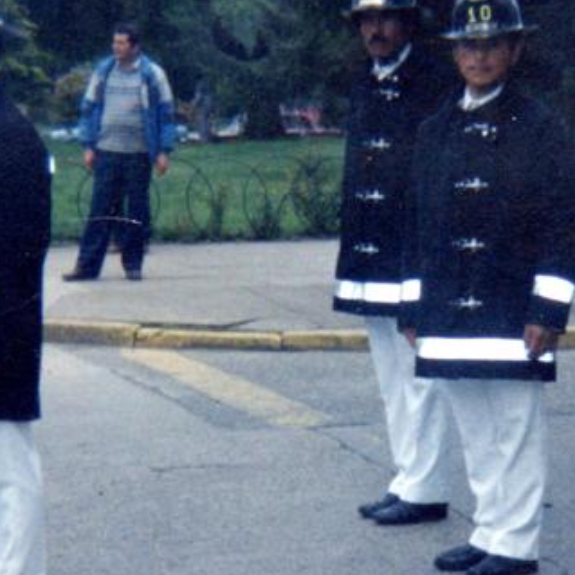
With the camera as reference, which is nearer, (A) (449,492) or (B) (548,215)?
(B) (548,215)

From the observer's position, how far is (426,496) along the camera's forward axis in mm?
7575

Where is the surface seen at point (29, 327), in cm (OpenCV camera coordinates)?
(-77, 12, 600)

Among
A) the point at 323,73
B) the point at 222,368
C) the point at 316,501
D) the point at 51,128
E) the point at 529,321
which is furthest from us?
the point at 51,128

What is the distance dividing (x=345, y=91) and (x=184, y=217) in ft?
44.3

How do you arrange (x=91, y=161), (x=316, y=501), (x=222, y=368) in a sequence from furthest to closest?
(x=91, y=161), (x=222, y=368), (x=316, y=501)

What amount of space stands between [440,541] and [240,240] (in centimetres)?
1234

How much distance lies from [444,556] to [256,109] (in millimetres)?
50729

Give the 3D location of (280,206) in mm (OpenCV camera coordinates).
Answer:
(-71, -801, 19822)

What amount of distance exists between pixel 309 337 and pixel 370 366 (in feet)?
2.96

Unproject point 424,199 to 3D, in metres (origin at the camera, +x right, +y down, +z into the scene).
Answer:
(0.46, -0.30, 6.79)

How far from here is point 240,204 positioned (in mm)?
22070

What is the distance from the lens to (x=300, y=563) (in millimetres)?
6937

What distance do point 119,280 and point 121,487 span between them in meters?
7.33

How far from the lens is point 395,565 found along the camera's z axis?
6917 millimetres

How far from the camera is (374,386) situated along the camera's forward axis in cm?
1097

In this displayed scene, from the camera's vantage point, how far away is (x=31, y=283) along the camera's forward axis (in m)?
5.97

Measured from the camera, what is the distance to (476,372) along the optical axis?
21.5ft

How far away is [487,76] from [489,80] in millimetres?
15

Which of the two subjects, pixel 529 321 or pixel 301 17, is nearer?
pixel 529 321

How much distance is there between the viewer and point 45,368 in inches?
464

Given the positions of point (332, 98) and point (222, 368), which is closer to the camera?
point (222, 368)

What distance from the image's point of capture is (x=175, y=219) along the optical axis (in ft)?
66.6
